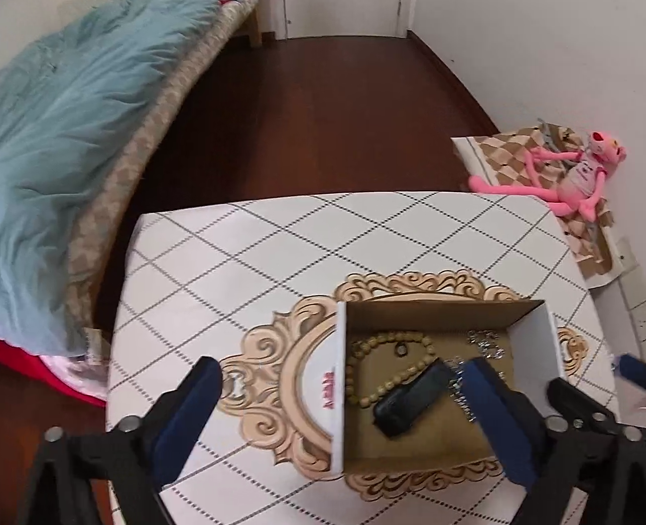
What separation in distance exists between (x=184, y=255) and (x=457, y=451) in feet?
1.15

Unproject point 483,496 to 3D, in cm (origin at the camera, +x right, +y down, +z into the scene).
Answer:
(14.3, 21.3, 19.2)

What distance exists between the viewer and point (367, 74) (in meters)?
1.46

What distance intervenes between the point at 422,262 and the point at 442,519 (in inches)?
10.35

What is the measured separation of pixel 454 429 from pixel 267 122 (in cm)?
128.9

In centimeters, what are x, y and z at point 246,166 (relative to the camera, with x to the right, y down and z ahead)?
(-28.4, -35.0, 107.1)

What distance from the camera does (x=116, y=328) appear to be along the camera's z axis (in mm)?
286

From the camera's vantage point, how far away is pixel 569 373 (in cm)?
24.1

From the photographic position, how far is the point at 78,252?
354 mm

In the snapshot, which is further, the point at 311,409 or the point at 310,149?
the point at 310,149

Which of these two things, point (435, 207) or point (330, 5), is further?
point (330, 5)

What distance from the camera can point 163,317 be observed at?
29.3 centimetres

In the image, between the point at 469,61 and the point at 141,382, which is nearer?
the point at 141,382

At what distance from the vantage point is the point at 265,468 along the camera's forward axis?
0.22 m

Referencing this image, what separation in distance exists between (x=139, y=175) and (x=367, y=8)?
2.08 metres

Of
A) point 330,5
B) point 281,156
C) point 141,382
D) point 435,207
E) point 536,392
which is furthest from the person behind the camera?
point 330,5

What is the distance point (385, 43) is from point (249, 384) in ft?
7.50

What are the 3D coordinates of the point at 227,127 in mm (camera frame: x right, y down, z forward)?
(-420, -586, 1209)

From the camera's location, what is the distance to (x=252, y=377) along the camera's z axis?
26.3 centimetres

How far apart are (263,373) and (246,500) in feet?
0.40

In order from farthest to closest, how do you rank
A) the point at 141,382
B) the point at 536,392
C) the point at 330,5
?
the point at 330,5 > the point at 141,382 > the point at 536,392

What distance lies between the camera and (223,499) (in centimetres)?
20.2

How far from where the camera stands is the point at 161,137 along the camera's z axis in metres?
0.57
